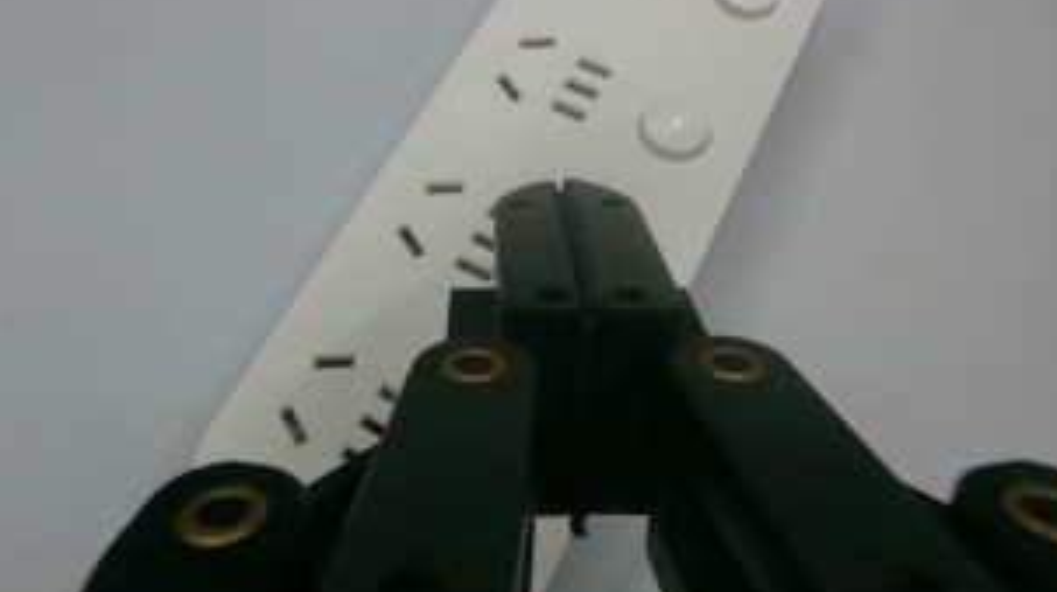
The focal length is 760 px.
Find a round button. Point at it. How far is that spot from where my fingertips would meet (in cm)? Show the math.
Where the fingertips would meet: at (537, 247), depth: about 10.8 cm
Round button: at (677, 124), depth: about 16.6 cm
Ahead = object depth - fingertip depth = 16.6 - 10.8 = 5.8 cm
Right of the fingertips: about 3.3 cm
Down from the fingertips: about -3.0 cm
Straight-line distance = sqrt(ahead^2 + right^2 + down^2) = sqrt(5.8^2 + 3.3^2 + (-3.0)^2) = 7.3 cm
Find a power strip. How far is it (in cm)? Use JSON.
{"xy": [614, 78], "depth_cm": 17.4}
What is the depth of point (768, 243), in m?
0.189
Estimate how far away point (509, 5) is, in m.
0.184
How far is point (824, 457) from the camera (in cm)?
6.1
